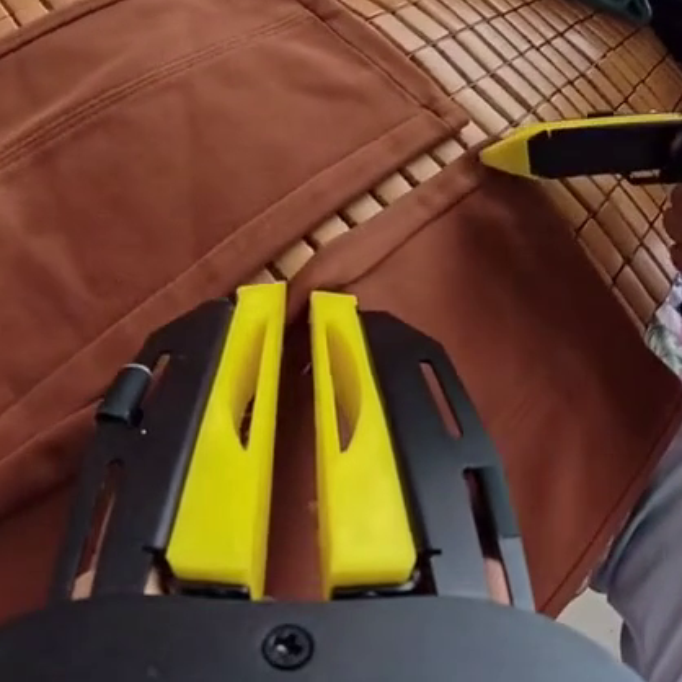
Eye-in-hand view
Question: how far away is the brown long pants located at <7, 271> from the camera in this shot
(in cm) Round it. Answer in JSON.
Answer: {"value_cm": 19}

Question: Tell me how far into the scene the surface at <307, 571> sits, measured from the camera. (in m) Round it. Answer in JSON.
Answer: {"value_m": 0.19}

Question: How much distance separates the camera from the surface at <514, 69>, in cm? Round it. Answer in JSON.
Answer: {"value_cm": 30}

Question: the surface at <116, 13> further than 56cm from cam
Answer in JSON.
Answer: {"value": false}

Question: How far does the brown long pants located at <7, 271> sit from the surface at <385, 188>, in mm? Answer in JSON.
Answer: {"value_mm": 204}

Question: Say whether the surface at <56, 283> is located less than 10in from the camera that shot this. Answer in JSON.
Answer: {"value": true}

